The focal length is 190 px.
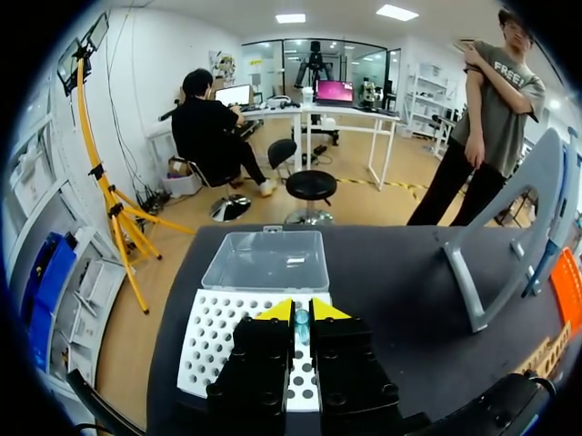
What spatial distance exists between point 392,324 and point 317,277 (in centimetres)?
11.2

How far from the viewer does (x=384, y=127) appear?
3632 mm

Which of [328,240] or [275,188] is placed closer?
[328,240]

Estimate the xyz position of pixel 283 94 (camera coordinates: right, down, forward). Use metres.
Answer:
(-0.481, -3.679, 4.442)

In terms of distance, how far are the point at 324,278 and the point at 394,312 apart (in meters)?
0.108

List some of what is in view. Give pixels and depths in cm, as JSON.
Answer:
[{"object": "white tip box", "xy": [214, 337], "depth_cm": 13.2}]

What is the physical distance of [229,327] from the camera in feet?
0.452

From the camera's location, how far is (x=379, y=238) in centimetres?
29.7

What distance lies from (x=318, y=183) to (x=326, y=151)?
5.189 ft

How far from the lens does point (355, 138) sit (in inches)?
115.81

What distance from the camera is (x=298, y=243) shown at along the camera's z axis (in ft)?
0.825

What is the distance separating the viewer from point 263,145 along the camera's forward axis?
2740 millimetres

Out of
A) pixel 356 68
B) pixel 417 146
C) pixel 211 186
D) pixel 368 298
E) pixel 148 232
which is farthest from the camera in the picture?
pixel 356 68

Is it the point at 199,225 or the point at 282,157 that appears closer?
the point at 282,157

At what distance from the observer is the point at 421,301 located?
21.2 centimetres

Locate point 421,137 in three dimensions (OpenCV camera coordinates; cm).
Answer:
(273.6, -203.2, 340.7)

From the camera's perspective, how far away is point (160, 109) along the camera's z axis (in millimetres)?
1598

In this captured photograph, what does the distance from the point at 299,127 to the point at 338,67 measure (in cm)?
429.1
